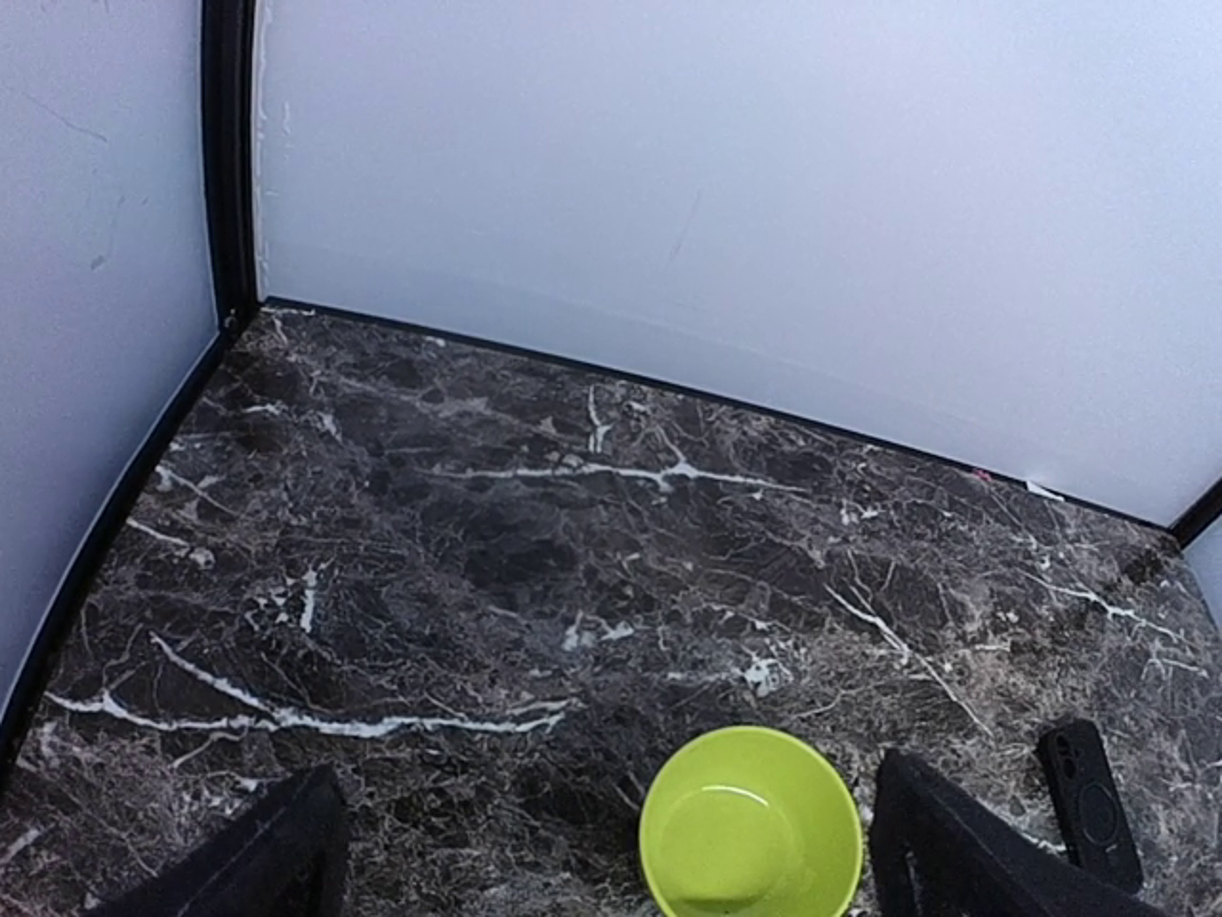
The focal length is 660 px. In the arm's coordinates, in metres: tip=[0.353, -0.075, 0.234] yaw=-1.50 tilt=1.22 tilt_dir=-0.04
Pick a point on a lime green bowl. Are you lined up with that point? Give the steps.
Lime green bowl: pixel (749, 820)
Where the gripper would land if it went straight down: (470, 915)
Offset right in the picture ≈ 0.136 m
Offset up in the picture ≈ 0.051 m
Picture right, in the arm's axes = (cos(yaw), sin(yaw)) = (cos(-1.50), sin(-1.50)) = (0.071, -0.997)
Picture up, in the arm's axes = (-sin(yaw), cos(yaw)) = (0.997, 0.071)
Move = offset right × picture right + offset up × picture up = 0.136 × (0.071, -0.997) + 0.051 × (0.997, 0.071) = (0.061, -0.132) m
Goal = tip + move = (0.353, -0.075) + (0.061, -0.132) = (0.414, -0.207) m
Length of the move = √(0.061² + (-0.132)²) = 0.145 m
Lined up (within 0.02 m)? 0.145 ≥ 0.02, so no
